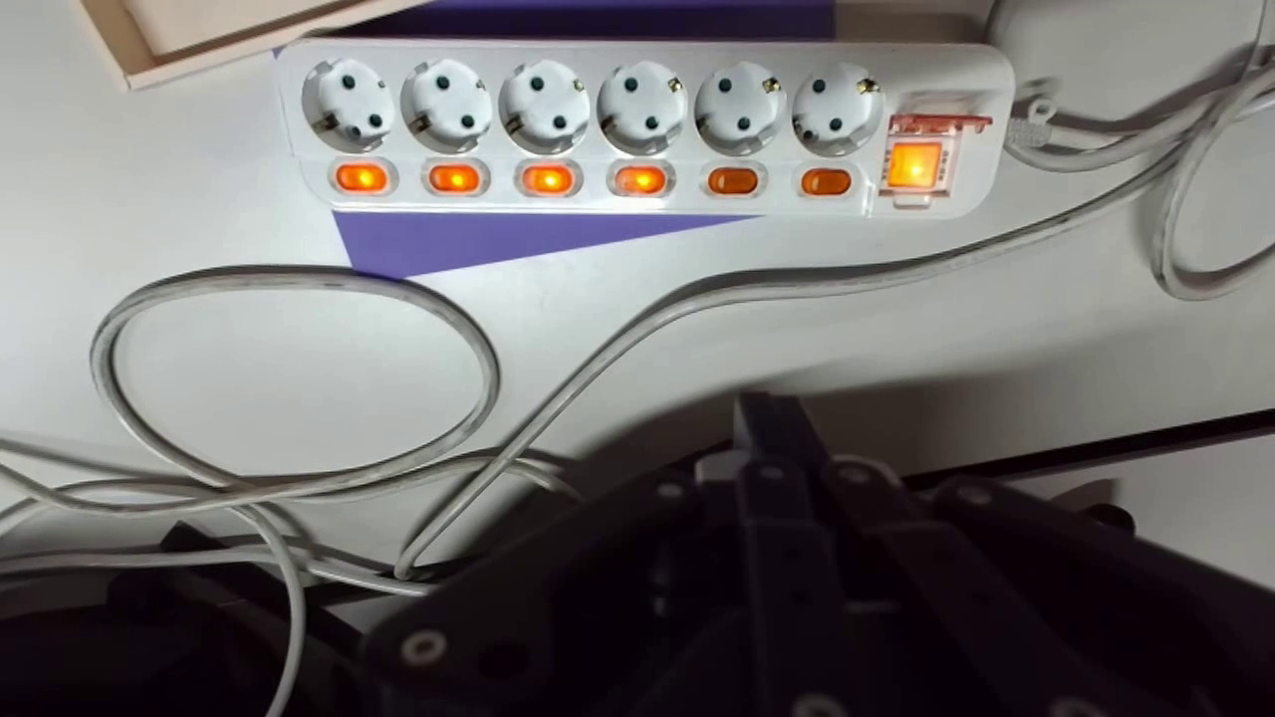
[request] Quick question, how long is the power strip at pixel (440, 125)? Reply in plain English.
[reply] My estimate is 12.2 inches.
[request] Tell me how wide the power strip at pixel (440, 125) is. Reply in plain English.
[reply] 2.8 inches wide.
[request] What is the distance between the camera and the power strip at pixel (440, 125)? Reply in plain English.
[reply] Around 13.1 inches.
